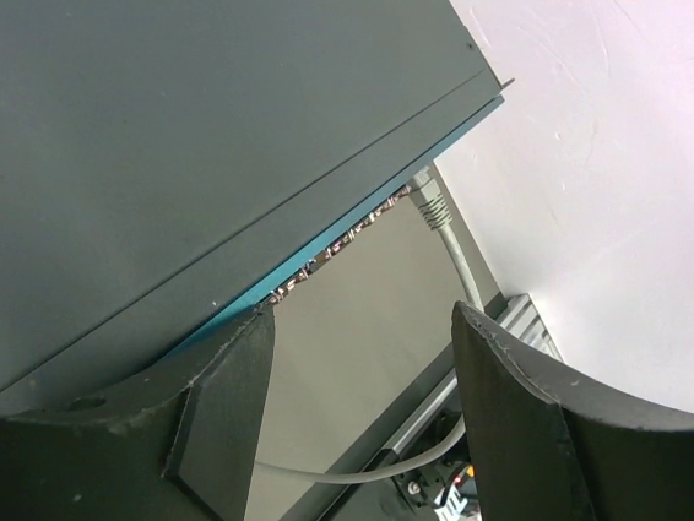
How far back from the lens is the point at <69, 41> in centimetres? About 13.3 cm
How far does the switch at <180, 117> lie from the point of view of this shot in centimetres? About 14.8 cm
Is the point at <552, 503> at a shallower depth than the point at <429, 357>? Yes
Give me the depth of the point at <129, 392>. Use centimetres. About 8.1 cm
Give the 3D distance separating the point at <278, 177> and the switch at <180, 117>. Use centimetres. About 3.6 cm
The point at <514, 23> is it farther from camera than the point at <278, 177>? Yes
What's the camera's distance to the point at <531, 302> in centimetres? About 81.6 cm
